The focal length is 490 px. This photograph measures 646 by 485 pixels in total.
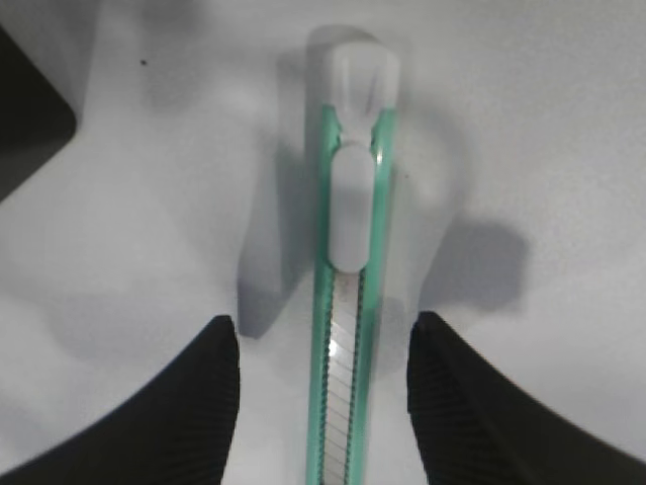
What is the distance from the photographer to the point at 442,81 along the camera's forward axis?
0.350 feet

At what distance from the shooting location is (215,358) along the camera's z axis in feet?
0.32

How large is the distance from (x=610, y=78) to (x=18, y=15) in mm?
130

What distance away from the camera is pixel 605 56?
0.10m

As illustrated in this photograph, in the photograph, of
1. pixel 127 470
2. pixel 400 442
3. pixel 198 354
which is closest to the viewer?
pixel 127 470

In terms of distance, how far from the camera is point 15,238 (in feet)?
0.42

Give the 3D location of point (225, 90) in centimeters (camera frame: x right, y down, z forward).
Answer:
(-2.2, -3.4, 11.2)

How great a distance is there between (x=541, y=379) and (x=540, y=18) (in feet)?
0.28

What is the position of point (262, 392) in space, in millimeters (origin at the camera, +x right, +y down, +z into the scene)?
(-17, 41, 138)

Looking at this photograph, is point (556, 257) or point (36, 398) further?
point (36, 398)

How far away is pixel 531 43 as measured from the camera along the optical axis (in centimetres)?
10.3

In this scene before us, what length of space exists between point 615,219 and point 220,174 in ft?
0.30

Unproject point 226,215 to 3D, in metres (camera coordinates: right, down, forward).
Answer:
(-0.024, -0.007, 0.122)

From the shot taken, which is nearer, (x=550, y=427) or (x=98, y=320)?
(x=550, y=427)

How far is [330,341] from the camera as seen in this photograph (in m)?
0.13

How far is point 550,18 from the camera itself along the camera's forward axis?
101 millimetres

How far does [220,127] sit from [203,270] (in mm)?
37

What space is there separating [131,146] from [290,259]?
0.153 ft

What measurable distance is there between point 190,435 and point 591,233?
9.5 cm

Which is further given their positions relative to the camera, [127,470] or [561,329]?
[561,329]

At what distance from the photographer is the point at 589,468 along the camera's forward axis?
62 mm

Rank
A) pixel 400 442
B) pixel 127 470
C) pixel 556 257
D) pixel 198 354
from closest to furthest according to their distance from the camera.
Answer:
1. pixel 127 470
2. pixel 198 354
3. pixel 556 257
4. pixel 400 442

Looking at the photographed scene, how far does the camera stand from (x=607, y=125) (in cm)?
10.7
